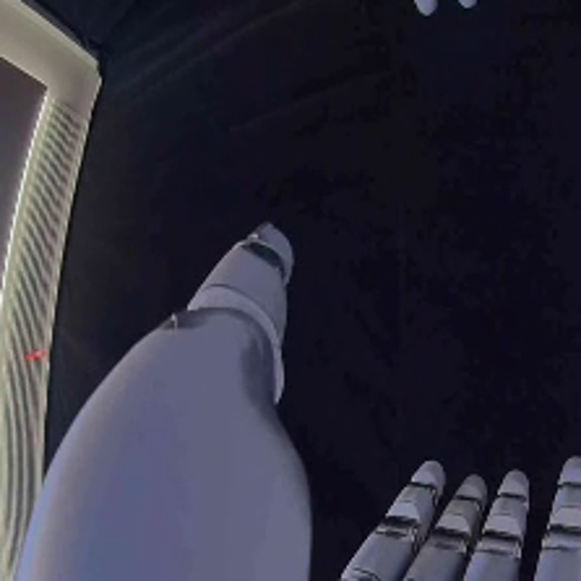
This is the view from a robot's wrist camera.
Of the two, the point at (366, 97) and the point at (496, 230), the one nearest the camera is the point at (496, 230).
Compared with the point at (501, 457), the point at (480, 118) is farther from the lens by 12.4 centimeters.
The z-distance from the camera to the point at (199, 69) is 97.5 centimeters.
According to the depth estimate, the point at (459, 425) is 49.3 centimeters from the camera.
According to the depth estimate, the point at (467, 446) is 48.1 centimeters from the camera.
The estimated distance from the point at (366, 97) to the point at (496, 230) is 33.6 centimeters.
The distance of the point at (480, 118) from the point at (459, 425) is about 44.2 centimeters.
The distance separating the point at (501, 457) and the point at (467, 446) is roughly 5.6 centimeters.
